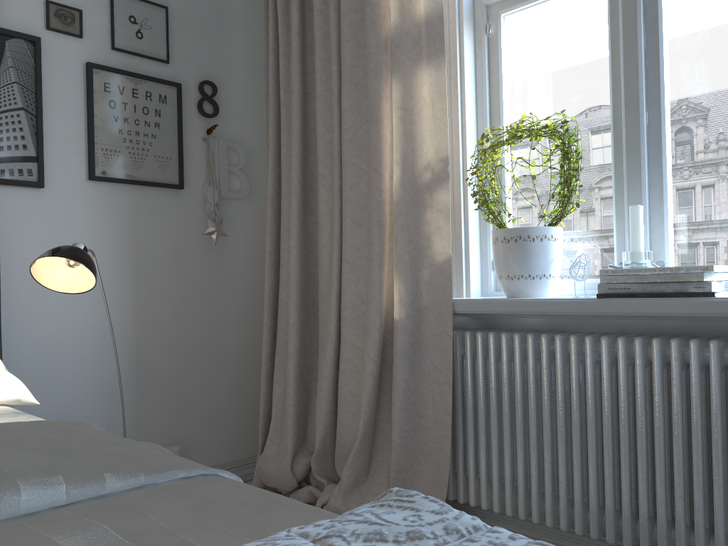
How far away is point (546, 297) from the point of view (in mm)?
1853

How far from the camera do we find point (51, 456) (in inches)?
34.0

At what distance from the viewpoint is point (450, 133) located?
214cm

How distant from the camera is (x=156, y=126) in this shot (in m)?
2.40

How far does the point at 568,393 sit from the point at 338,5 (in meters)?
1.51

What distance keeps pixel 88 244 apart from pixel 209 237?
490mm

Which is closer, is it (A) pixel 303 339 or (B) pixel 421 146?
(B) pixel 421 146

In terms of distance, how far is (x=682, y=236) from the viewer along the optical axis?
1765 millimetres

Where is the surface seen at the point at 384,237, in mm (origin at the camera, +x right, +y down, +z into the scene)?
(67, -149, 2013)

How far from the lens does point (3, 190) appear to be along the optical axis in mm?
2031

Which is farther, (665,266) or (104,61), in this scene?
(104,61)

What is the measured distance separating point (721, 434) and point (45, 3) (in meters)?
2.41

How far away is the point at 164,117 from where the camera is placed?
243cm

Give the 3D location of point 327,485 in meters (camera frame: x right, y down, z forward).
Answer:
(-0.13, 0.70, 2.19)

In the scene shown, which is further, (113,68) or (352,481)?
(113,68)

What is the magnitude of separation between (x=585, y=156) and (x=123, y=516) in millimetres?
1706

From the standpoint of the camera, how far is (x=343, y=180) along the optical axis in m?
2.15

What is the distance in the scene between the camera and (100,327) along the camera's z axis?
2.25 meters

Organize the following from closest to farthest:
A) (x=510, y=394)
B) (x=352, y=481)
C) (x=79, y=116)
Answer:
(x=510, y=394)
(x=352, y=481)
(x=79, y=116)

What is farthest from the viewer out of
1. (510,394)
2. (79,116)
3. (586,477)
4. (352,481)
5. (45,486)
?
(79,116)

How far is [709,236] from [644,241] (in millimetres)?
161

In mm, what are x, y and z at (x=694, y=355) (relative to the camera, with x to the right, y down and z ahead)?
(785, 169, 1498)

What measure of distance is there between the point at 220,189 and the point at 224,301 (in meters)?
0.46
